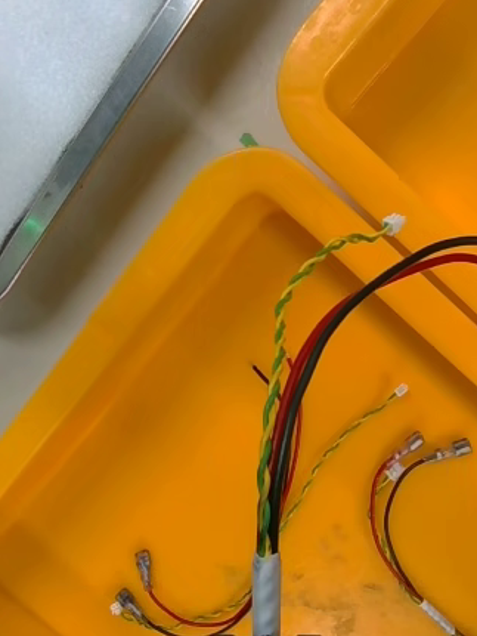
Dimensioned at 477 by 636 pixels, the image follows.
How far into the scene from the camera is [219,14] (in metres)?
0.257

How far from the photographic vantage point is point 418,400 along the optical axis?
264 millimetres

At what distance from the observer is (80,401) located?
22.7 centimetres

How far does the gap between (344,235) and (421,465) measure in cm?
13.3

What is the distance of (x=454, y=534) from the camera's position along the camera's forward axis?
272mm

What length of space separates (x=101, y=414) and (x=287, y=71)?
18.6cm

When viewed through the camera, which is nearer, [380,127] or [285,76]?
[285,76]

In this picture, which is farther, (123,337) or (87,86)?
(87,86)

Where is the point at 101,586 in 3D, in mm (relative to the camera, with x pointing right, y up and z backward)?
(-77, -150, -316)

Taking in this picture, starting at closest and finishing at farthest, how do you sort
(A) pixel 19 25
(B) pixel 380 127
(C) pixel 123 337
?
(C) pixel 123 337, (B) pixel 380 127, (A) pixel 19 25

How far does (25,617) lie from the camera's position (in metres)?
0.326

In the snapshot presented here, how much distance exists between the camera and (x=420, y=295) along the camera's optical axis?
194 millimetres

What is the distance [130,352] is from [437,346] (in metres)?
0.119

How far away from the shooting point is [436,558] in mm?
275

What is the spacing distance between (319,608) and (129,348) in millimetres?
176

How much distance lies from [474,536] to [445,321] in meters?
0.137

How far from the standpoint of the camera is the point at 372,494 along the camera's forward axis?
273 millimetres

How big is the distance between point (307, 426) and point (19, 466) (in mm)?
129

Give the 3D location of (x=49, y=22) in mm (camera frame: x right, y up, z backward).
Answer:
(-82, 127, -268)

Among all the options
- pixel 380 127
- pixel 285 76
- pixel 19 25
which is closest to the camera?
pixel 285 76

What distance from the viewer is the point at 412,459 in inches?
10.59

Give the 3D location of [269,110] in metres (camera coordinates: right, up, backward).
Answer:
(0.014, 0.089, -0.260)

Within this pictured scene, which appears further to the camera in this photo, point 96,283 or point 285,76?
point 96,283
